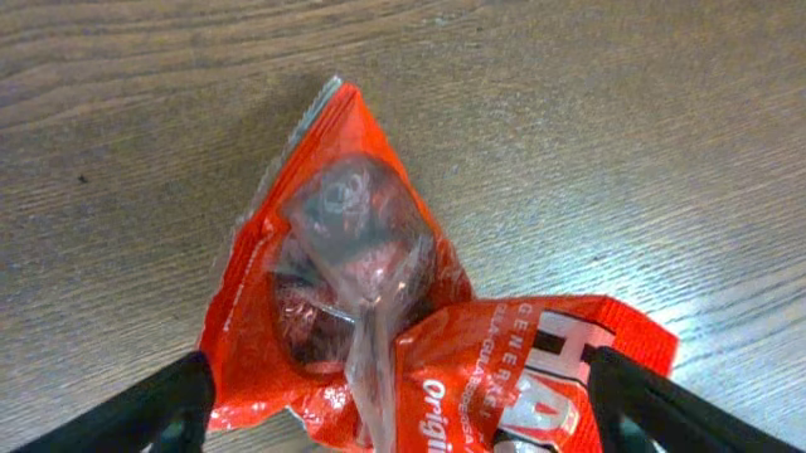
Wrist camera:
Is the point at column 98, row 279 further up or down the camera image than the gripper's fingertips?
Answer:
up
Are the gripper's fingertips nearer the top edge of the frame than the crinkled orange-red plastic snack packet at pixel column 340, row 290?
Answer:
no
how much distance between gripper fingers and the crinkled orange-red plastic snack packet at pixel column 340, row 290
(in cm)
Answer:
2.5 centimeters
